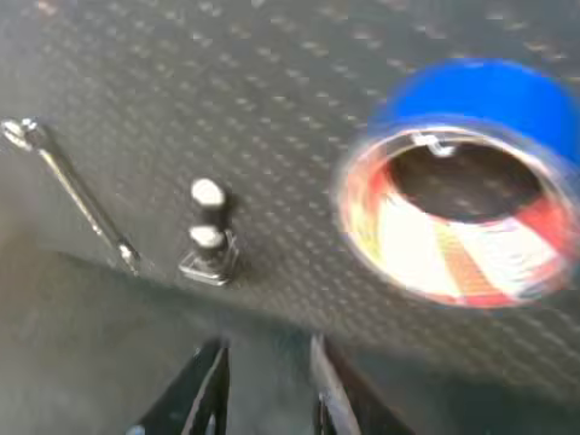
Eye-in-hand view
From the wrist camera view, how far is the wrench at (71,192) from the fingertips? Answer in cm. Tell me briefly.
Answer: Around 40.7 centimeters, I'd say.
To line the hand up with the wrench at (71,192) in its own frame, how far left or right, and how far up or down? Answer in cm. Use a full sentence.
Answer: It's 22.5 centimeters to the left and 10.6 centimeters down in the gripper's frame.
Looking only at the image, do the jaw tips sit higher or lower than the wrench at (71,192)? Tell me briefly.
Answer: In the image, the jaw tips appear lower than the wrench at (71,192).
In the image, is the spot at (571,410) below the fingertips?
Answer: Yes.
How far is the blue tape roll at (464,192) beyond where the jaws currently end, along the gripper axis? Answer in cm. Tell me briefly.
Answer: 10.5 centimeters in the pointing direction.
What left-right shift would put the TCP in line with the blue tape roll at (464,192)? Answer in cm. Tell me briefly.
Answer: Around 9.3 centimeters to the right.
